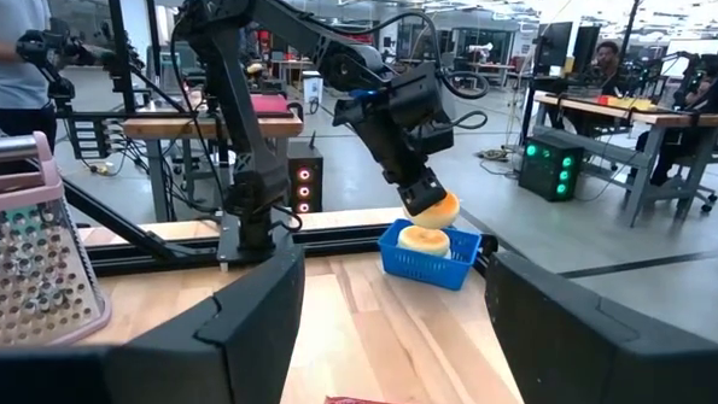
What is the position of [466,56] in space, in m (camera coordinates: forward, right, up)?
(4.838, 1.344, 1.825)

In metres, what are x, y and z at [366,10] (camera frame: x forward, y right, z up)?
(4.598, 0.088, 2.280)

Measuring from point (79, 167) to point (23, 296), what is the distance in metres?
3.555

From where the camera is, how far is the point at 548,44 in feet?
11.137

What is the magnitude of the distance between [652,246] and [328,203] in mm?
2301

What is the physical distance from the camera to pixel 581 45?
3290 millimetres

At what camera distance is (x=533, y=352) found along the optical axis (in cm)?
8.1

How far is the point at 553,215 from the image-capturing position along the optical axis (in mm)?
3080

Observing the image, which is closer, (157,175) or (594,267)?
(157,175)

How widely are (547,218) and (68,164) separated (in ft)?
12.788

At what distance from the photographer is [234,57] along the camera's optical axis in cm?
58.9

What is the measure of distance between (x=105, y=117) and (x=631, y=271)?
297.0 centimetres

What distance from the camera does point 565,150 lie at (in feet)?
10.510

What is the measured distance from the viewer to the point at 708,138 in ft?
9.175

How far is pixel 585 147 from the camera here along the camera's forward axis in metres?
3.228

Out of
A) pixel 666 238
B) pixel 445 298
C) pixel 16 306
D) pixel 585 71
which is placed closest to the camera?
pixel 16 306

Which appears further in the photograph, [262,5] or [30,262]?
[262,5]

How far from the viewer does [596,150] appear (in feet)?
10.364

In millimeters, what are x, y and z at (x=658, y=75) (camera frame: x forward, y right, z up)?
(3038, 2374, 1004)

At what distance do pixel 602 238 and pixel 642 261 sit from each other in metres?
0.322

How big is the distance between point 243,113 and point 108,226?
0.263 m

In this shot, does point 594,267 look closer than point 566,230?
Yes

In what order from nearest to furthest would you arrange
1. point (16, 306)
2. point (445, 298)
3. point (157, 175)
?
point (16, 306)
point (445, 298)
point (157, 175)
